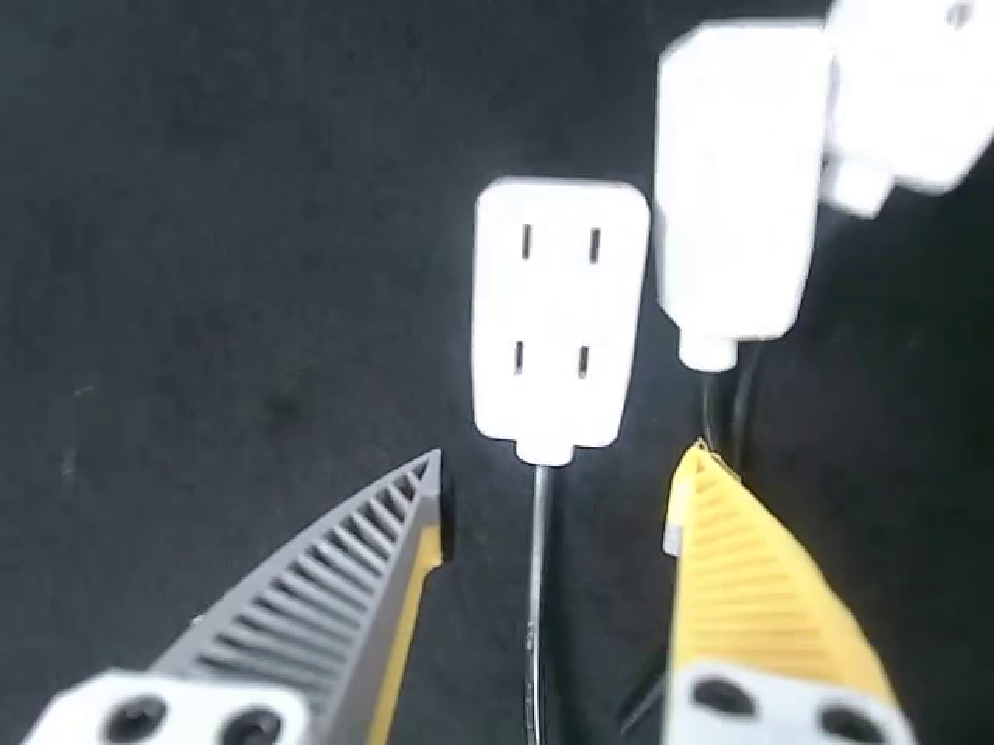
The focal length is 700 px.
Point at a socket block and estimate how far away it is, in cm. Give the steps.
Position in the image: (559, 318)
Edge pixels: (473, 318), (636, 326)
Size in the image = sqrt((636 - 473)**2 + (326 - 318)**2) = 163 px
True size ~ 2.8 cm
Depth = focal length * true size / size in the image = 700 * 2.8 / 163 = 12.0 cm
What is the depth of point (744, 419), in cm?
15.1
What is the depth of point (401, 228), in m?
0.15
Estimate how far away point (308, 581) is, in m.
0.09
